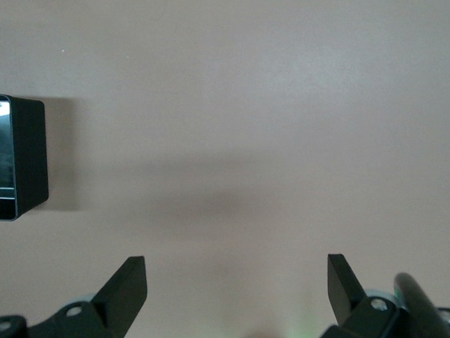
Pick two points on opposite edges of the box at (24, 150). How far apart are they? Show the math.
Physical span ~ 22.0 cm
Edge pixels: (24, 98), (24, 212)
Span in the image = 212 - 98 = 114 px
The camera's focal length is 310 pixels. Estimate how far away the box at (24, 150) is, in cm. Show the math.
Depth = focal length * physical span / span in the image = 310 * 22.0 / 114 = 59.8 cm
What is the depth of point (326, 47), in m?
0.623
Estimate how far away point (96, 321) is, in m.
0.102
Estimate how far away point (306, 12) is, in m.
0.616
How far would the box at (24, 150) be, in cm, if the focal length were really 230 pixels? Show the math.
Depth = focal length * physical span / span in the image = 230 * 22.0 / 114 = 44.4 cm
